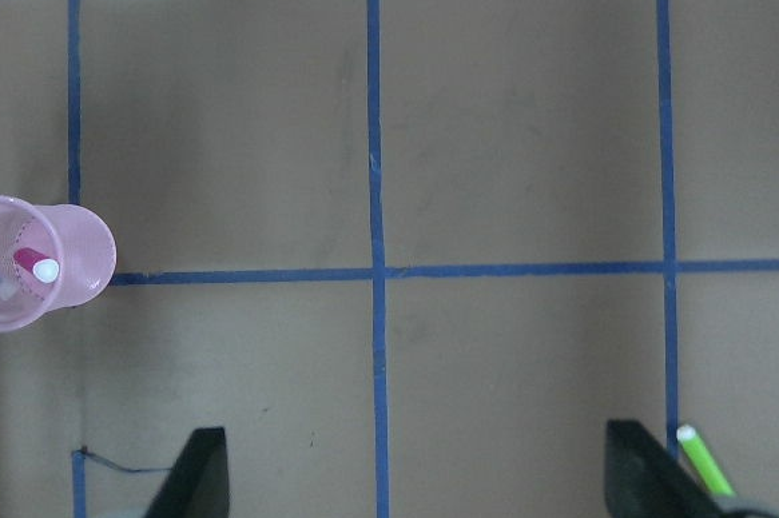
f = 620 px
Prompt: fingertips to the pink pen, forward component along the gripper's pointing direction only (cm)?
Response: around 22.7 cm

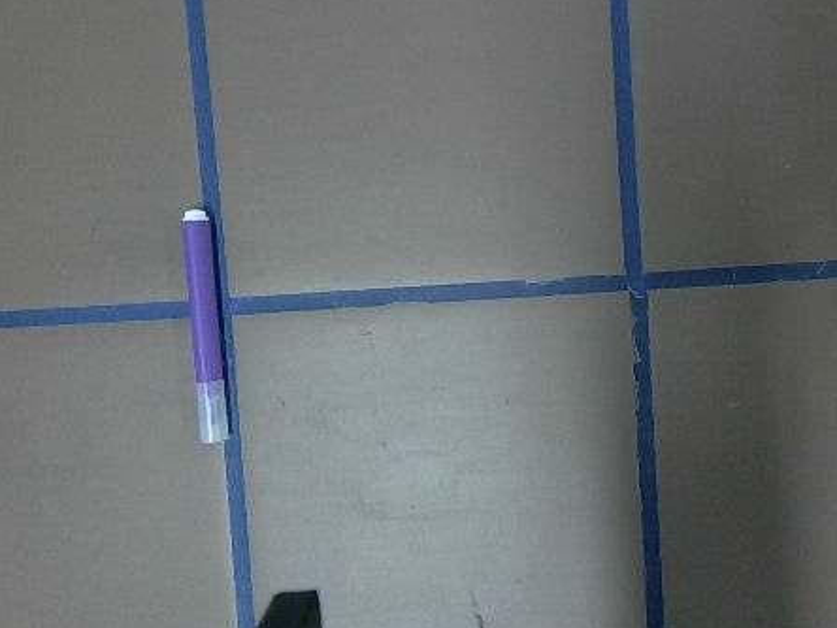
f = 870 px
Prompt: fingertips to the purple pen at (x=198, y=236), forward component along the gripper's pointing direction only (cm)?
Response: around 34.2 cm

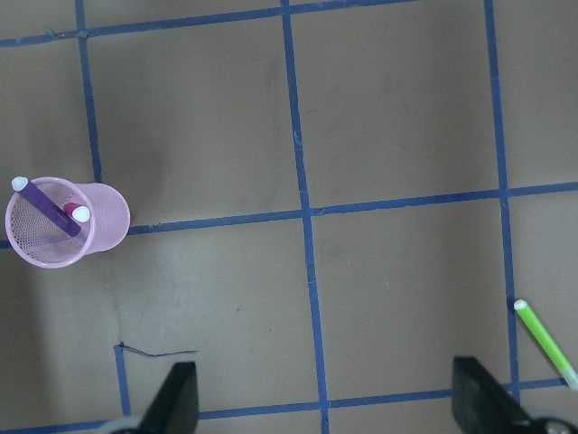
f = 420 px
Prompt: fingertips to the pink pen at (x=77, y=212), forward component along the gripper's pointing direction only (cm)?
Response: around 23.0 cm

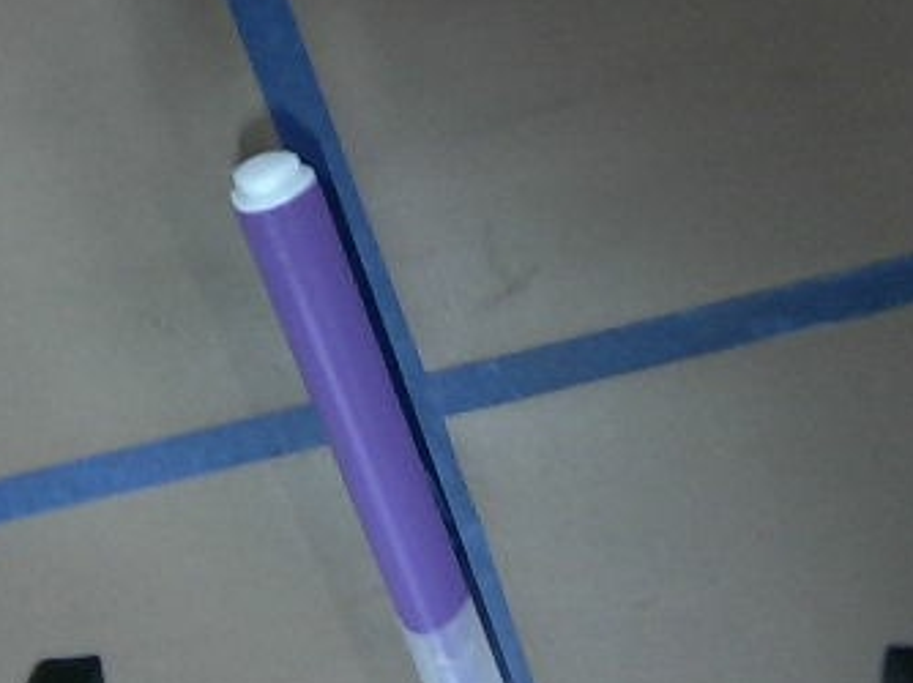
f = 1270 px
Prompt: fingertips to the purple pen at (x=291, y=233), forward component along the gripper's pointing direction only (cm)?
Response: around 5.0 cm

